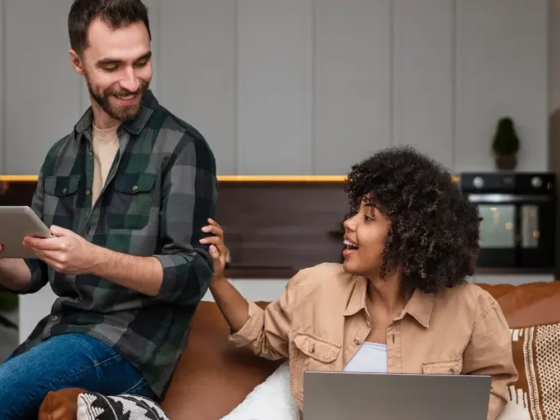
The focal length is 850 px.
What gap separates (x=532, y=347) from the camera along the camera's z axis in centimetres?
203

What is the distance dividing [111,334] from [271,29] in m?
3.80

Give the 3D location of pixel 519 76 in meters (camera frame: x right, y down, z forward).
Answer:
(1.46, -0.81, 5.21)

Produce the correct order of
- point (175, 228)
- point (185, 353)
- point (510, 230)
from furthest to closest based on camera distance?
1. point (510, 230)
2. point (185, 353)
3. point (175, 228)

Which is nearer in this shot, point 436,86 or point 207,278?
point 207,278

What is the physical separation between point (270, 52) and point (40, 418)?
4.02 m

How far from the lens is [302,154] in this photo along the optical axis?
17.5 feet

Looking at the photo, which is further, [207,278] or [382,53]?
[382,53]

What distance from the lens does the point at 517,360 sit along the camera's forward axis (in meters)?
2.02

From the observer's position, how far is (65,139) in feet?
6.62

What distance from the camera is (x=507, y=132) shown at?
507 centimetres

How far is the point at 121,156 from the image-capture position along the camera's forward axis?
6.12ft

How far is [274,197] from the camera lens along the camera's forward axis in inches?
213

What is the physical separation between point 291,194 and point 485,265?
128 centimetres

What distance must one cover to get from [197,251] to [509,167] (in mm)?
3687

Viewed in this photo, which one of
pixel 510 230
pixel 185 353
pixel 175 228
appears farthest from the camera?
pixel 510 230

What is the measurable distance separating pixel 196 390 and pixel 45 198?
1.91 ft

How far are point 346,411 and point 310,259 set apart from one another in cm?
385

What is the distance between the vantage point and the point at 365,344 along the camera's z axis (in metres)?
1.93

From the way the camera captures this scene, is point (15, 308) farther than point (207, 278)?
Yes

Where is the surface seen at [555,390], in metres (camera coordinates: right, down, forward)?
(0.64, 0.42, 1.99)

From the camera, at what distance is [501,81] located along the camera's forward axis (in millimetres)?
5214

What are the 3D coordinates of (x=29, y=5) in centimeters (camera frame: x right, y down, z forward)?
(-156, -128, 528)
